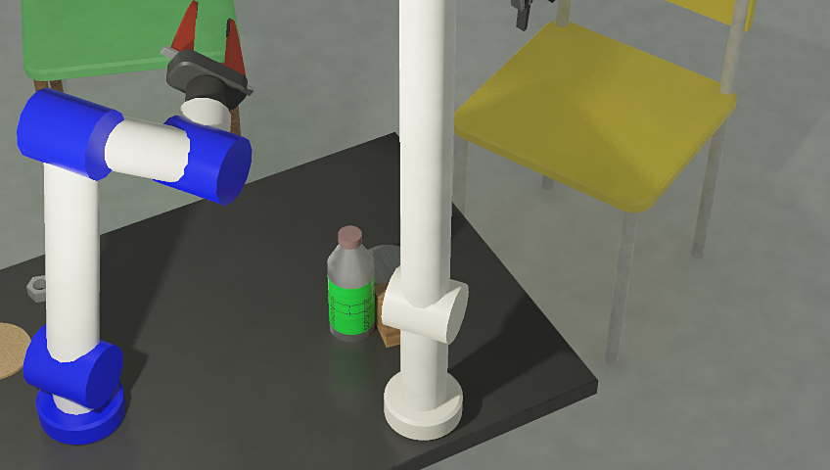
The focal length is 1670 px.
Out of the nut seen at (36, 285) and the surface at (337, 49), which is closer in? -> nut seen at (36, 285)
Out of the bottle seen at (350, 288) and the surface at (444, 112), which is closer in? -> surface at (444, 112)
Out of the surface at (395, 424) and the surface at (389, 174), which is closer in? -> surface at (395, 424)
